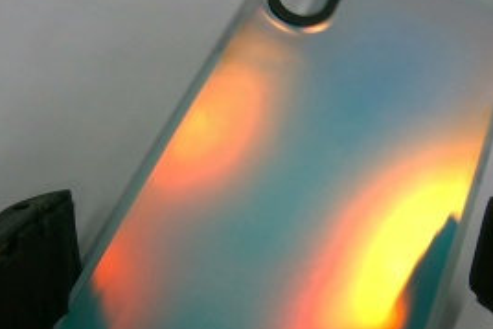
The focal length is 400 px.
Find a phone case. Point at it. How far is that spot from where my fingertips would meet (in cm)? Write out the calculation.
Where the fingertips would meet: pixel (274, 218), depth ≈ 11.2 cm
Phone case: pixel (258, 300), depth ≈ 7.9 cm
Ahead = object depth - fingertip depth = 7.9 - 11.2 = -3.3 cm
Right of the fingertips ≈ -0.6 cm
Down from the fingertips ≈ 1.4 cm
Distance = sqrt(ahead^2 + right^2 + down^2) = sqrt((-3.3)^2 + (-0.6)^2 + 1.4^2) = 3.6 cm
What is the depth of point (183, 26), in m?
0.114
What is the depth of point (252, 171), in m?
0.101
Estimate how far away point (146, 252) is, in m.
0.082
